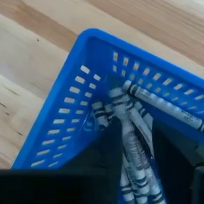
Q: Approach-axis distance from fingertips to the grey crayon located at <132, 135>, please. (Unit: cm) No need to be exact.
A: 3
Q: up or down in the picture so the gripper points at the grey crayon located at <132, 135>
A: down
